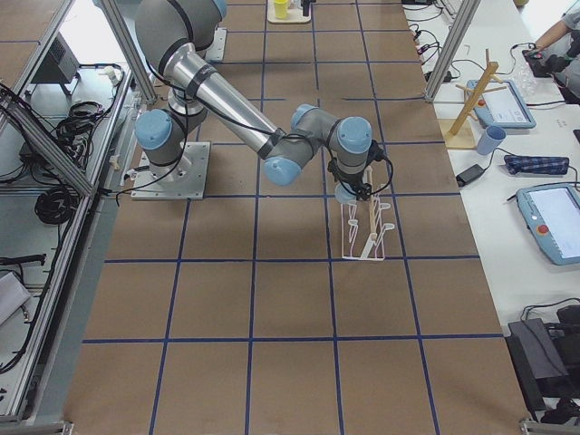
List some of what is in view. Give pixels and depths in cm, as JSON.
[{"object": "aluminium frame post", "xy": [463, 19], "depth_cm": 110.4}, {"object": "blue cup on desk", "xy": [493, 136], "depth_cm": 130.1}, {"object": "plaid blue pencil case", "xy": [526, 164], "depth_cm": 129.2}, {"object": "black power adapter", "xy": [468, 175], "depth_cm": 128.5}, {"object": "wooden mug tree stand", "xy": [461, 131], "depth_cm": 140.1}]
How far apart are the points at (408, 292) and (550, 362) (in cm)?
39.2
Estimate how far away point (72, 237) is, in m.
1.835
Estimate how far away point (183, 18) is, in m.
0.692
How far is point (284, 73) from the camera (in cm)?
150.2
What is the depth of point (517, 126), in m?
1.411
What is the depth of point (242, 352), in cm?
92.9
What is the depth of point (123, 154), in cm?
229.4
